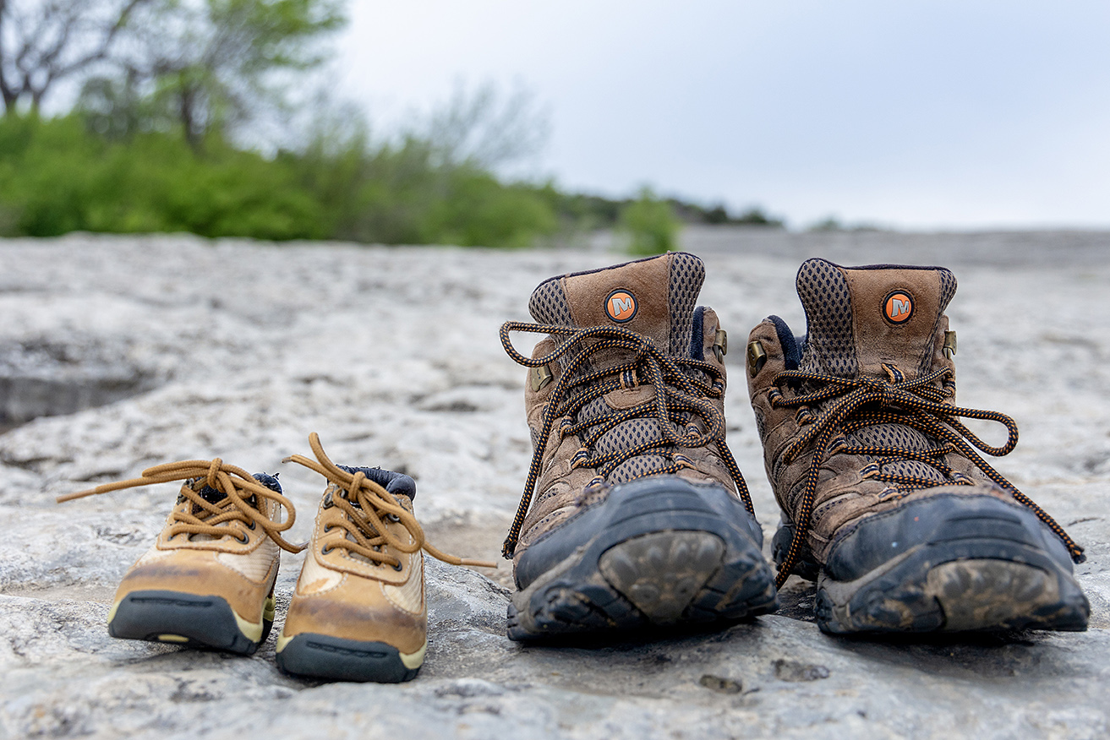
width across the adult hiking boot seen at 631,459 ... 9.5 cm
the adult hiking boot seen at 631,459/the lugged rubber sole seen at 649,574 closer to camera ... The lugged rubber sole
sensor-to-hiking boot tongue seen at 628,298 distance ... 51.9 cm
